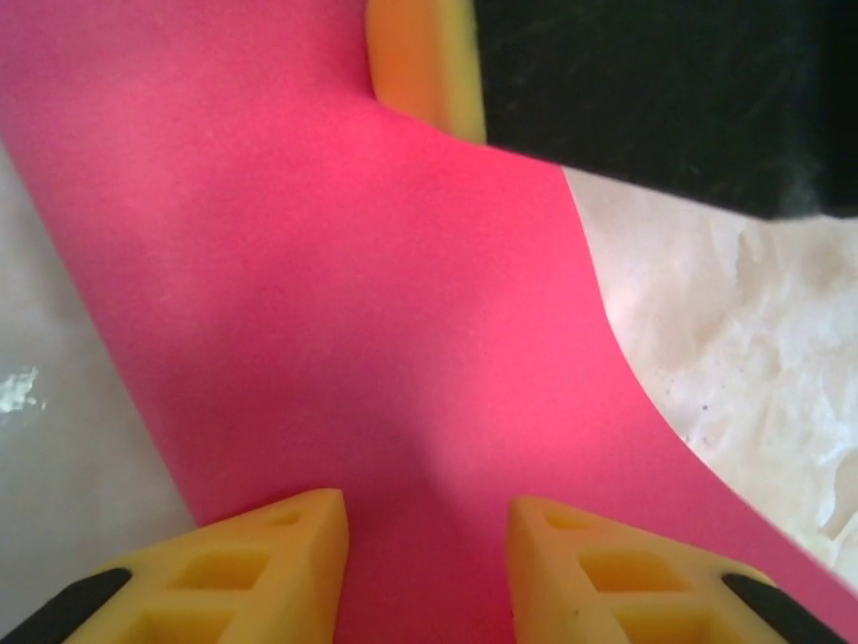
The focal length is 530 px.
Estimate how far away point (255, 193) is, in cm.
8.6
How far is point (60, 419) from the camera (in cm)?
7.5
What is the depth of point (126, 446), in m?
0.08
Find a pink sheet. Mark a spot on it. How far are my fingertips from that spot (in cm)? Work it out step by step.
Where the fingertips would meet: pixel (424, 519), depth ≈ 9.4 cm
Pink sheet: pixel (341, 295), depth ≈ 9.4 cm
Ahead = object depth - fingertip depth = 9.4 - 9.4 = 0.0 cm
Right of the fingertips ≈ -1.5 cm
Down from the fingertips ≈ -4.0 cm
Total distance = √(ahead² + right² + down²) = √(0.0² + (-1.5)² + (-4.0)²) = 4.3 cm
